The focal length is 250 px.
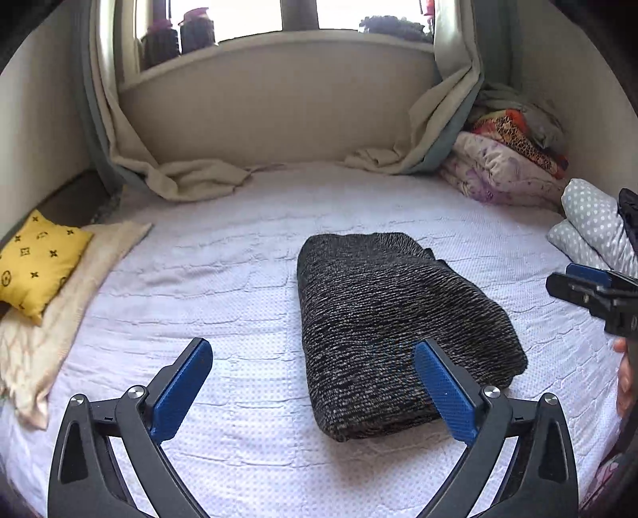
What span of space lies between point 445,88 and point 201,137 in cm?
87.4

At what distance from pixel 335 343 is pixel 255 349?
133 mm

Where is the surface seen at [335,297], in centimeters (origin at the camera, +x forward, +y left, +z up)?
(26.8, -2.7, -3.0)

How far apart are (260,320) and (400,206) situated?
0.436 m

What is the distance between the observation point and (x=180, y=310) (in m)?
0.372

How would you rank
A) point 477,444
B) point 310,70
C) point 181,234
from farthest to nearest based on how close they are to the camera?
point 310,70 > point 181,234 > point 477,444

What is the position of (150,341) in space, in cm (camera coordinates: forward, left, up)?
(32.1, 25.8, -11.3)

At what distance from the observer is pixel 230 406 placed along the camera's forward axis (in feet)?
0.805

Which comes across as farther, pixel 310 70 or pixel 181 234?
pixel 310 70

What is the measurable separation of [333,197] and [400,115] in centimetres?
49.8

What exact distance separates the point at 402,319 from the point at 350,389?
0.096m

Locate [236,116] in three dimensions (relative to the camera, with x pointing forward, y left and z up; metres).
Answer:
(0.704, 0.263, 0.539)

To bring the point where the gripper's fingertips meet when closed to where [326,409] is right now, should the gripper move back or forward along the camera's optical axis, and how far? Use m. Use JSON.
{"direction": "forward", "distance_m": 0.050}

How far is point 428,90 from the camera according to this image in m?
0.615

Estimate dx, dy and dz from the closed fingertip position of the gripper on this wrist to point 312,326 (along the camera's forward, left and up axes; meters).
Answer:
(0.123, -0.001, -0.024)

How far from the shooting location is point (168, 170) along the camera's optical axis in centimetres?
69.2

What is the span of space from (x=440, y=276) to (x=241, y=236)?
0.401 metres

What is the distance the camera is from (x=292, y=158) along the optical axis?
842 millimetres

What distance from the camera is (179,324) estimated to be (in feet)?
1.142

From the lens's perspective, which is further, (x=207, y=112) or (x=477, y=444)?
(x=207, y=112)

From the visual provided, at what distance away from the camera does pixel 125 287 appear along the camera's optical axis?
0.420 meters

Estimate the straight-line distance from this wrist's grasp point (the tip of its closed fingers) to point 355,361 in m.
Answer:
0.102

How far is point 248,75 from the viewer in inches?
24.06

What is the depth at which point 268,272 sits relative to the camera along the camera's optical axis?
16.83 inches

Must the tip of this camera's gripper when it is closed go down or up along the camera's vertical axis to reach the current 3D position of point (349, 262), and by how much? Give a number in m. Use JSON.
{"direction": "up", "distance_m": 0.046}

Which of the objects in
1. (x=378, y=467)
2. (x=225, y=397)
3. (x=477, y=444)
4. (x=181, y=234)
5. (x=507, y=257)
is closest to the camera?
(x=477, y=444)

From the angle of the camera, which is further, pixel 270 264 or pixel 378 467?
pixel 270 264
